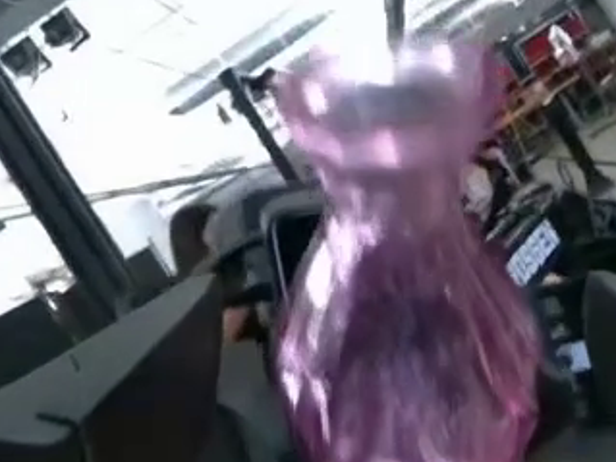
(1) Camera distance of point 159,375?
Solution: 3.3 inches
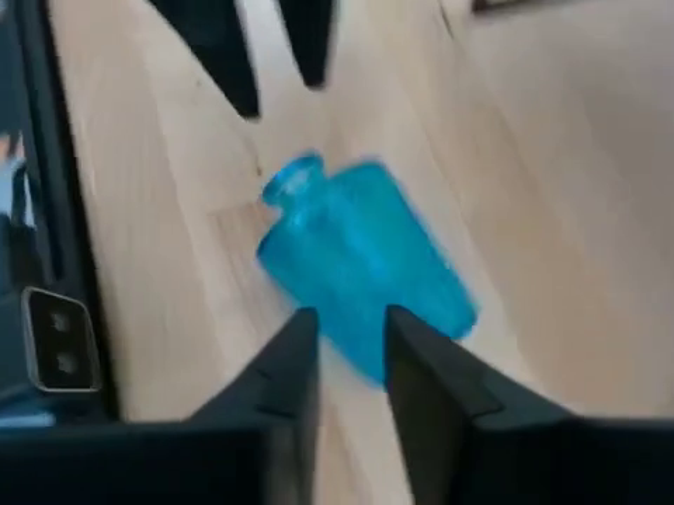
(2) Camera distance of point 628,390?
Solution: 8.8 inches
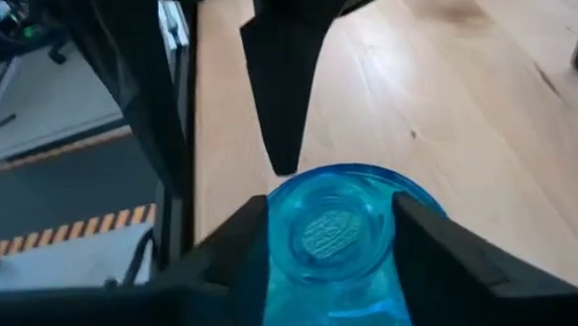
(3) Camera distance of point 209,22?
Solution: 13.5 inches
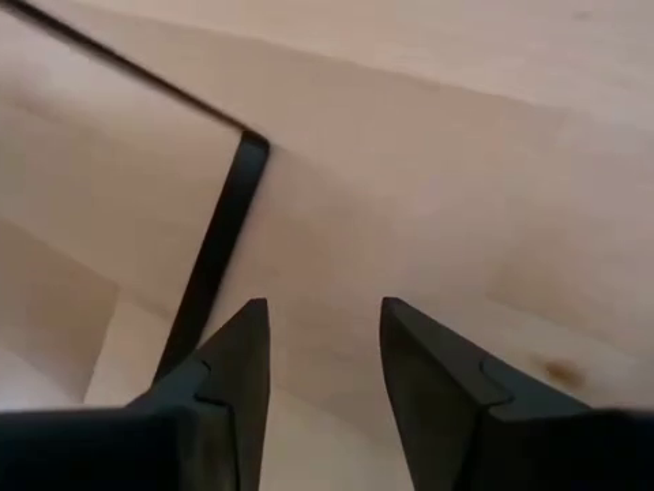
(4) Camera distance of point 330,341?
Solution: 4.9 inches
